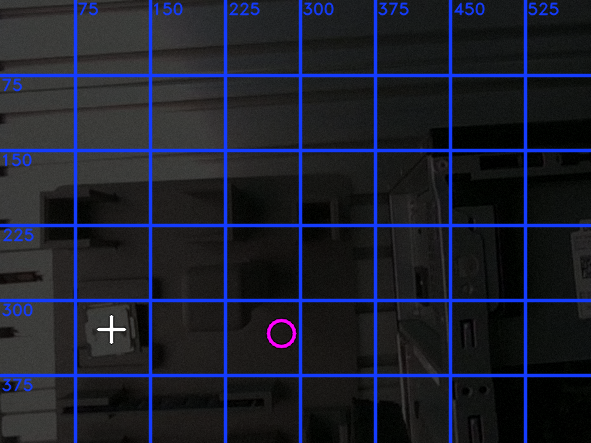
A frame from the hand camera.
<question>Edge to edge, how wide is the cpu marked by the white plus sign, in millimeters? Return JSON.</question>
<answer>{"result_mm": 35}</answer>
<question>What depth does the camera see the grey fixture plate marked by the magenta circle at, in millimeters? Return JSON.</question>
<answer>{"result_mm": 367}</answer>
